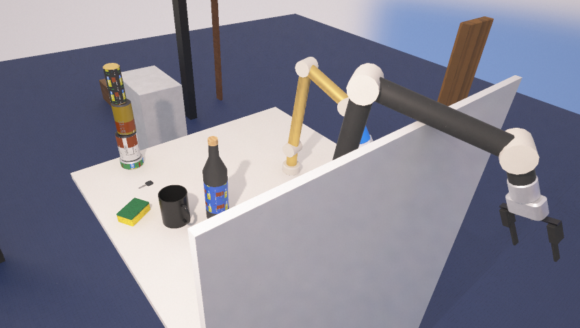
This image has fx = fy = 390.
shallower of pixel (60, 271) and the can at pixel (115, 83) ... the can at pixel (115, 83)
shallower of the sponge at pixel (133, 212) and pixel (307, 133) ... the sponge at pixel (133, 212)
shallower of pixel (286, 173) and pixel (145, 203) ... pixel (145, 203)
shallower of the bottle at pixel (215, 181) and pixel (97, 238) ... the bottle at pixel (215, 181)
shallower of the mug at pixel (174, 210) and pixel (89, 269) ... the mug at pixel (174, 210)
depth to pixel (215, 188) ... 1.2 metres
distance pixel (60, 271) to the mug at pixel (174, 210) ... 1.4 metres
